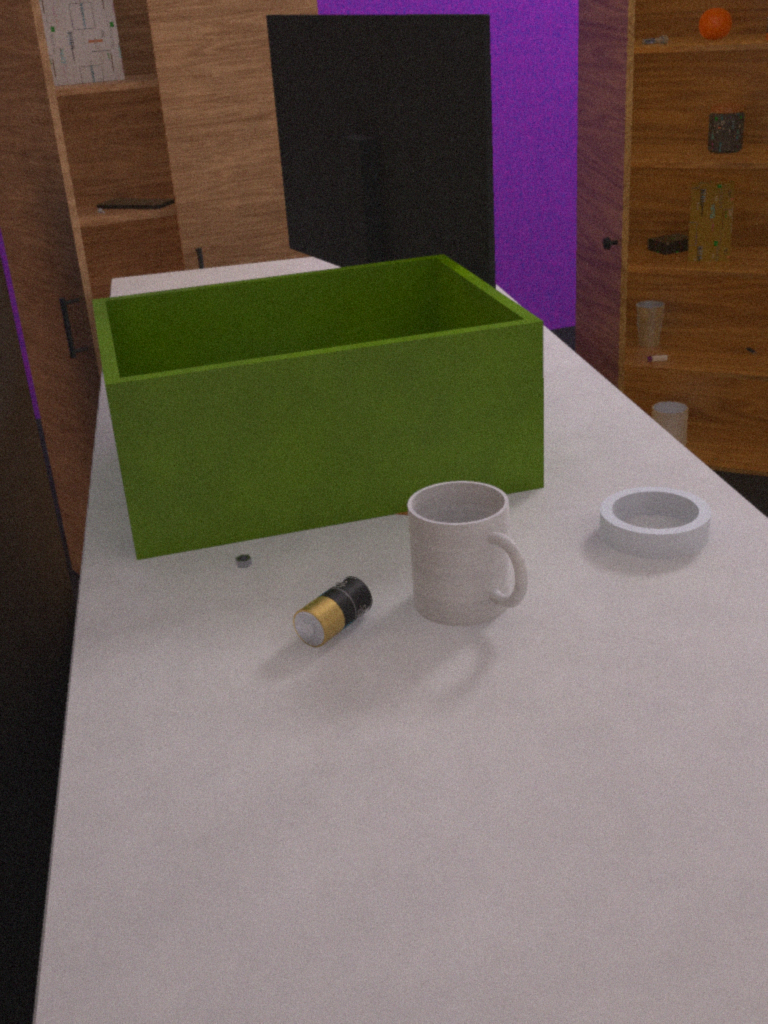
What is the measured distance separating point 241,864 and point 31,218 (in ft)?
5.511

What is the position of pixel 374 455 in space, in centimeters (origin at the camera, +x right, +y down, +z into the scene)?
(-0.9, -5.3, 105.6)

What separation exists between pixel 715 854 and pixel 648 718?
13.3 cm

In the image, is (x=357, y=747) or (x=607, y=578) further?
(x=607, y=578)

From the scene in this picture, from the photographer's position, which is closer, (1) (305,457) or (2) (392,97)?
(1) (305,457)

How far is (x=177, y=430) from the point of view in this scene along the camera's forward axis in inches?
39.20

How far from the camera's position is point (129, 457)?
0.994 metres

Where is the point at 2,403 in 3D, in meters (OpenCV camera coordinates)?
(-0.606, -0.172, 1.796)

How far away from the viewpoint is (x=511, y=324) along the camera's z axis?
1.043 metres

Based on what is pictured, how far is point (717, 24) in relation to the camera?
246.2cm

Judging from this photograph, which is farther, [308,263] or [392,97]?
[308,263]

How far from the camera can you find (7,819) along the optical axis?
4.637 ft

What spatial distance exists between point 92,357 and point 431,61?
100.7 centimetres

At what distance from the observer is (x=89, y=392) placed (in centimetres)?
212.8

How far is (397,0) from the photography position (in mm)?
3305

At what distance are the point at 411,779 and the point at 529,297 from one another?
3.261 metres

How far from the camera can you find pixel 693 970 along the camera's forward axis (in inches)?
22.97

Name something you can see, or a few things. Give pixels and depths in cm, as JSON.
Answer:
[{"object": "monitor", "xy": [386, 136], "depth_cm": 140.4}]
